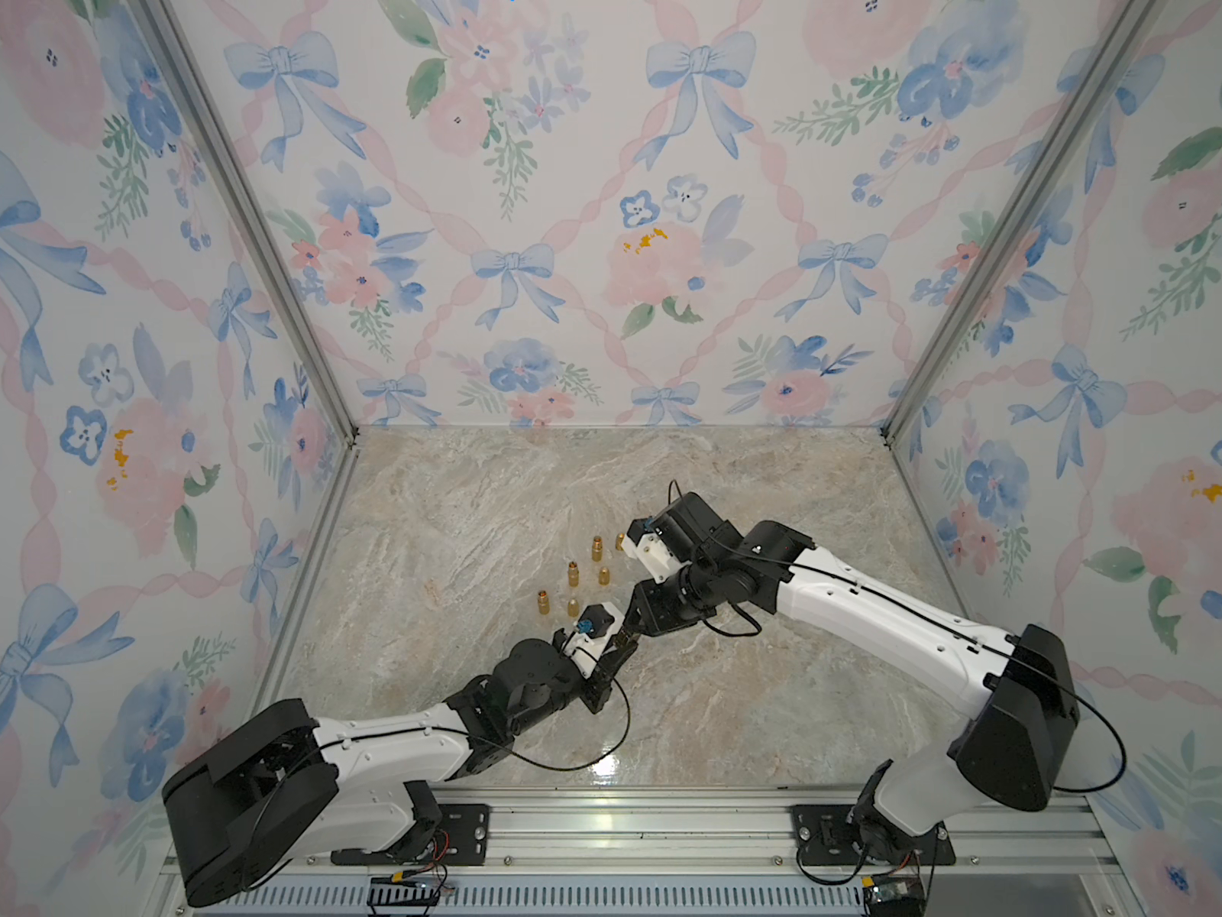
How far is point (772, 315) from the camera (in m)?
1.064
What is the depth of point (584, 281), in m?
1.010
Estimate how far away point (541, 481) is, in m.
1.147
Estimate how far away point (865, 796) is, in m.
0.665
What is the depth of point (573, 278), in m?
1.002
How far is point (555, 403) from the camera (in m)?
1.222
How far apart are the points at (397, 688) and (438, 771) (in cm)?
33.0
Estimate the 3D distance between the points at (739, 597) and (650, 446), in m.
0.670
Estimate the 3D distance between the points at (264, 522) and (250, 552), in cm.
5.9
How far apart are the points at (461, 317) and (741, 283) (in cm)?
51.2
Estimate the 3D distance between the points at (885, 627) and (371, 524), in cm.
89.4
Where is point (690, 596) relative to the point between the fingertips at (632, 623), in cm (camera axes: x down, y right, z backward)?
-6.1, 5.7, 12.1
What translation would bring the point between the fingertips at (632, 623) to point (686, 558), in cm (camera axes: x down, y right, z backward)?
-10.6, 4.8, 14.2
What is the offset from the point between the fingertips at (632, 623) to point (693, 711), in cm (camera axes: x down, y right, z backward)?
15.3, 10.0, -8.7
